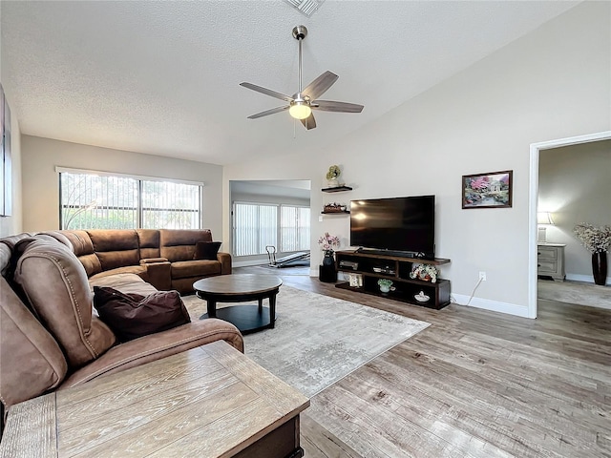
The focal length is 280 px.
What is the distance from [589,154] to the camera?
5.22 metres

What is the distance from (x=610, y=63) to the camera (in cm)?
292

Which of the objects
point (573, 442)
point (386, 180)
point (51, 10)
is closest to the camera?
point (573, 442)

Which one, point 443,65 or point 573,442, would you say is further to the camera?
point 443,65

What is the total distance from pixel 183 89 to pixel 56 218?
9.74 feet

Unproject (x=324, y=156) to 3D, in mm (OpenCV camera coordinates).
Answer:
(392, -1518, 5855)

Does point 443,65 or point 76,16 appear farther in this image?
point 443,65

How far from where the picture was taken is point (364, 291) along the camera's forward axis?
4.63 meters

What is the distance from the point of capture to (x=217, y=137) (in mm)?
4789

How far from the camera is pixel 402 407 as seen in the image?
5.74ft

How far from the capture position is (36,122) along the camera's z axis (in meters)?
3.71

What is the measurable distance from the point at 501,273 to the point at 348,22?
353 cm

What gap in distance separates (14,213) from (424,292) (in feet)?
17.4

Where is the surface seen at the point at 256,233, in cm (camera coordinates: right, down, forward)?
(-146, 13, 828)

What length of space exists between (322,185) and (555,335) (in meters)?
4.29

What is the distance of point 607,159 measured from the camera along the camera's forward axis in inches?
200

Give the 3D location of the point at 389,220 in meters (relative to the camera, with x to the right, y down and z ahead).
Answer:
(1.34, -0.13, 4.46)

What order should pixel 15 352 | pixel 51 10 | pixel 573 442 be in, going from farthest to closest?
pixel 51 10, pixel 573 442, pixel 15 352

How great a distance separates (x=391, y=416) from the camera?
1.67 metres

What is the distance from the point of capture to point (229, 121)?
4.28 m

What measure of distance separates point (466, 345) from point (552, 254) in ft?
14.3

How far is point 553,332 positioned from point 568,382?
1.13m

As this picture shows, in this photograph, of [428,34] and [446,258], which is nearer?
[428,34]
